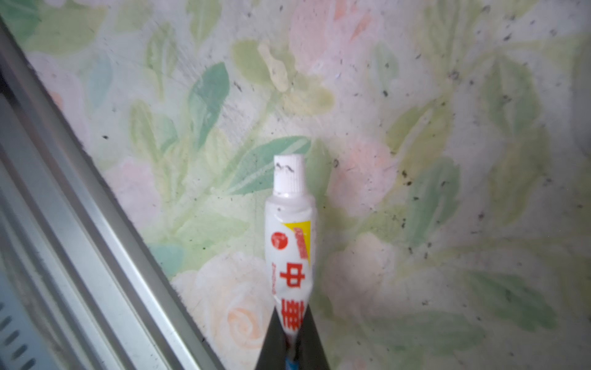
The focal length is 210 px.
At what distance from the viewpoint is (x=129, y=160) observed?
13.0 cm

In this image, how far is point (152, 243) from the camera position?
0.130m

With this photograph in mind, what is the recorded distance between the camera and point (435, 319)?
0.108 m

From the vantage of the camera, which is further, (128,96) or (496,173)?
(128,96)

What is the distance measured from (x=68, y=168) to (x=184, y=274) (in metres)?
0.103

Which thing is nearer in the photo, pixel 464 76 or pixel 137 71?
pixel 464 76

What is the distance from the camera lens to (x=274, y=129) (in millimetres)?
115

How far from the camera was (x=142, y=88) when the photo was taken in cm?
12.6

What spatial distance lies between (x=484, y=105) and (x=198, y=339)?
0.199m

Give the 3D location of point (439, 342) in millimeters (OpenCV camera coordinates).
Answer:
(78, 73, 108)

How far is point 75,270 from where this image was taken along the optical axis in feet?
0.453

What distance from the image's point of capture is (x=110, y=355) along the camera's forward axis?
0.137 meters

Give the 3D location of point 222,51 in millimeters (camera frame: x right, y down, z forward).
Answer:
(-38, -75, 118)

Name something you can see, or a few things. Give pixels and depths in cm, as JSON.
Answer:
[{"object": "small white toothpaste tube", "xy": [289, 250], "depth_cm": 7.1}]

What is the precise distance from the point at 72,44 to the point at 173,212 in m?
0.121

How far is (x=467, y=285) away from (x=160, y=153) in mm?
183

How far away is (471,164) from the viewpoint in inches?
4.03
